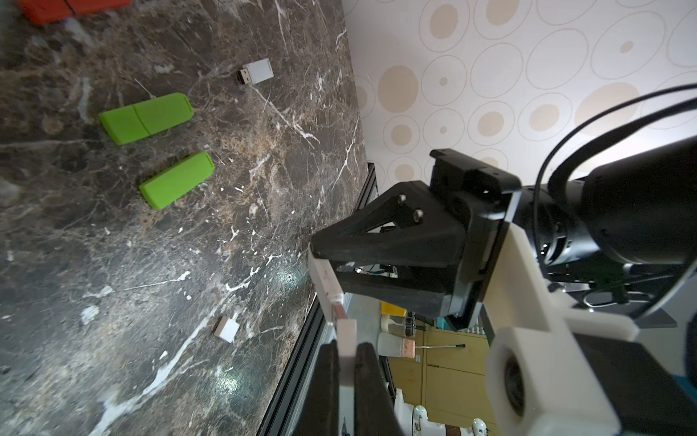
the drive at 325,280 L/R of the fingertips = left
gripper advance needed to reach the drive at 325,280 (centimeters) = 4
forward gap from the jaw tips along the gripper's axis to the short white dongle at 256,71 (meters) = 0.24
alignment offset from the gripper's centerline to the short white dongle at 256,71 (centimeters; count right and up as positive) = [-9, 10]
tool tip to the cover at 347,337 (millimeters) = 9
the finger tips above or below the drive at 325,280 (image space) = below
